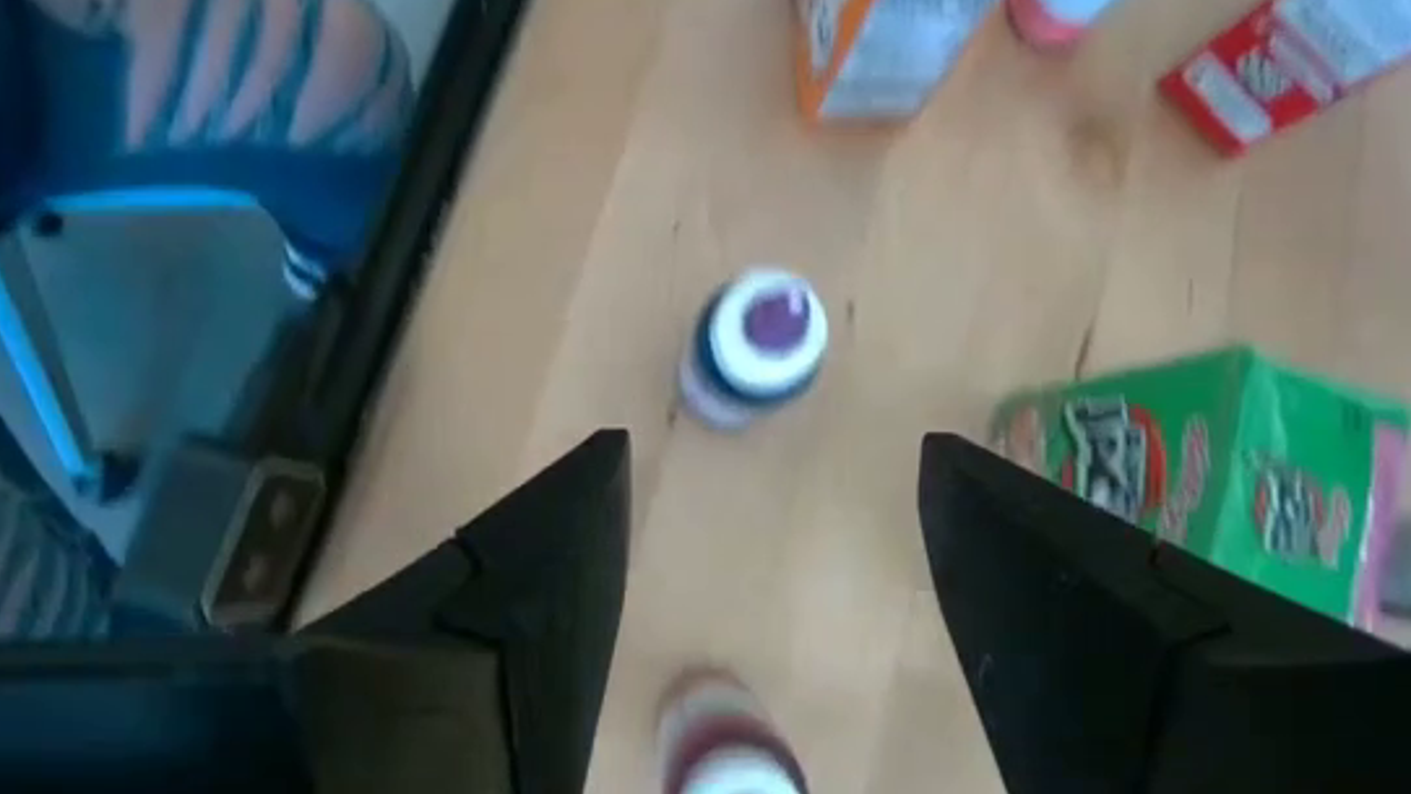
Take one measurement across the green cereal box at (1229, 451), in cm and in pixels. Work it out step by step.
Real size ≈ 8.7 cm
Opposite edges: (1070, 381), (1385, 520)
Size in the image = √((1385 - 1070)² + (520 - 381)²) = 344 px
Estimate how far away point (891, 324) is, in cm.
30.7
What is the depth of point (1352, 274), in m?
0.329
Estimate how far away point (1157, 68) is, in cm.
34.0
